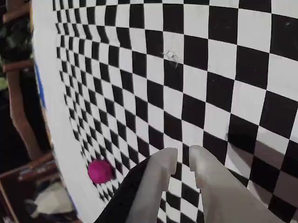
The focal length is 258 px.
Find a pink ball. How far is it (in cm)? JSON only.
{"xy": [100, 170], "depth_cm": 30.5}
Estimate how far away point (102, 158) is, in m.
0.340
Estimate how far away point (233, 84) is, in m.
0.137
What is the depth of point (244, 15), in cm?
11.7
